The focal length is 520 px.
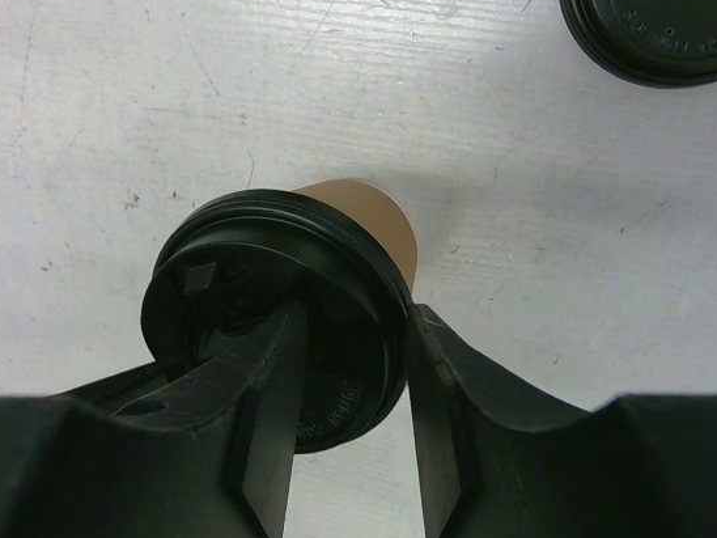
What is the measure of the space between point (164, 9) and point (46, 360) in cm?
23.5

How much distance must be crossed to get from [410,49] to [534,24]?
49 millimetres

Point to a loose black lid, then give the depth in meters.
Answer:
(675, 3), 0.168 meters

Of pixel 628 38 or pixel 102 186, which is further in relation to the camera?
pixel 102 186

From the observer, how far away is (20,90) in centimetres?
26.4

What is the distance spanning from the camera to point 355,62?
217mm

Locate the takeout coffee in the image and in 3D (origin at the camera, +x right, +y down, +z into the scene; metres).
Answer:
[368,206], at (0.004, -0.026, 0.210)

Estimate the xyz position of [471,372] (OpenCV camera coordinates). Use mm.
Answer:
(20, 19, 93)

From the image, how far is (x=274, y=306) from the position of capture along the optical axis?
0.148 metres

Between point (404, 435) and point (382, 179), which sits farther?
point (404, 435)

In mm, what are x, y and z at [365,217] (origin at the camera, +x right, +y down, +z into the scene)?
(3, -19, 195)

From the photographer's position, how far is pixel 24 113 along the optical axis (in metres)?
0.269

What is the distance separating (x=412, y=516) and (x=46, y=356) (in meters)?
0.250

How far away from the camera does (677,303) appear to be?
0.220m

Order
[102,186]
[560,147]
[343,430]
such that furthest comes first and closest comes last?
[102,186] → [560,147] → [343,430]

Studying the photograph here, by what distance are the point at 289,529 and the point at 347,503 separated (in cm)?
5.1

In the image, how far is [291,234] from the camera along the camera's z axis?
14.3 cm

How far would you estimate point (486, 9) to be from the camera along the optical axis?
19.6 cm

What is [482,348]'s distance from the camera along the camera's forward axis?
0.827 feet
